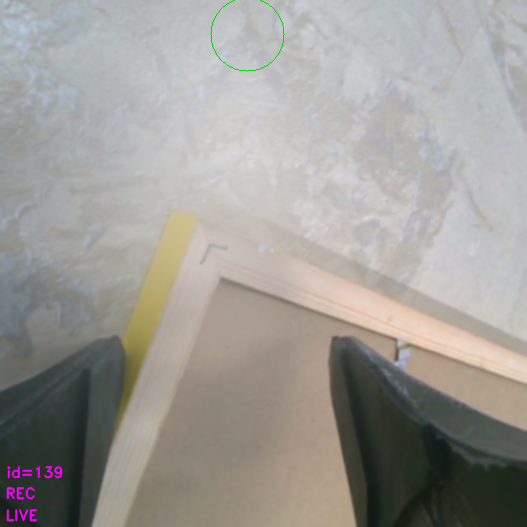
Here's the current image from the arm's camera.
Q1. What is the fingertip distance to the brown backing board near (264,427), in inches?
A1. 2.4 in

